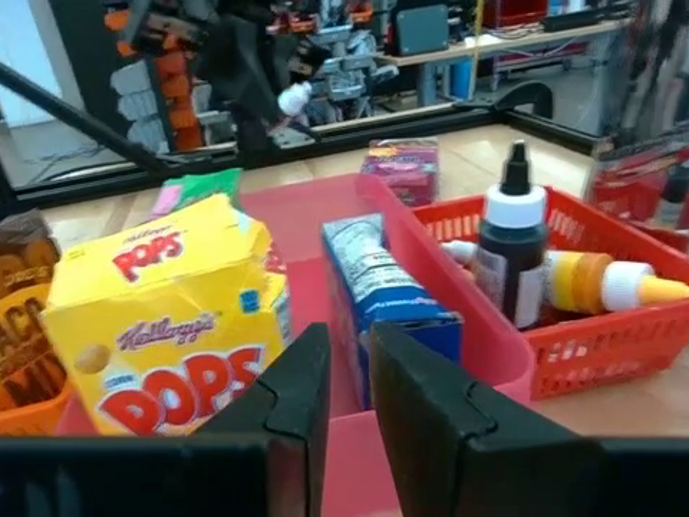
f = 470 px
**Estimate depth: point (612, 198).
A. 54.4 cm B. 29.0 cm**
B

**How far is point (366, 53) to point (434, 292)?
A. 115.1 cm B. 66.0 cm C. 37.9 cm D. 200.6 cm**
D

**Give the depth of point (549, 430) relative to the camera.
A. 6.1 cm B. 2.9 cm**
A

**Let me know the depth of point (590, 219).
A. 30.1 cm B. 7.4 cm C. 14.9 cm**
A

**Which is nearest the camera out of point (283, 204) and point (434, 292)?
A. point (283, 204) B. point (434, 292)**
B

